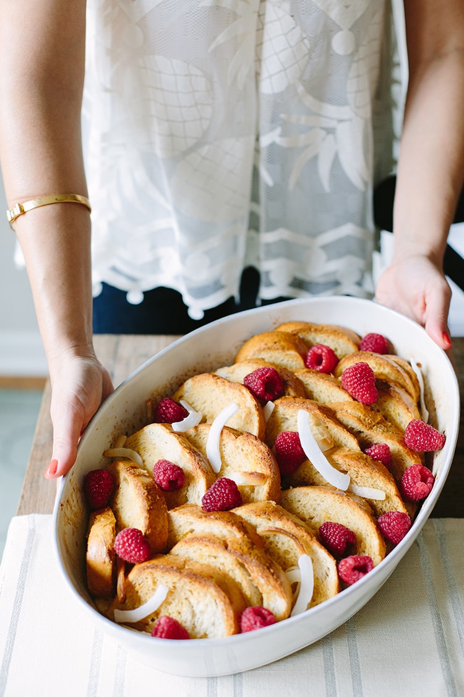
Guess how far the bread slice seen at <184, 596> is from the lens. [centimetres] 60.5 centimeters
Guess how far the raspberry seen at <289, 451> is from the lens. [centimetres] 69.2 centimeters
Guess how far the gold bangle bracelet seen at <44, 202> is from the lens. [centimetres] 72.6 centimeters
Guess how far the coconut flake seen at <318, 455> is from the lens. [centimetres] 67.7 centimeters
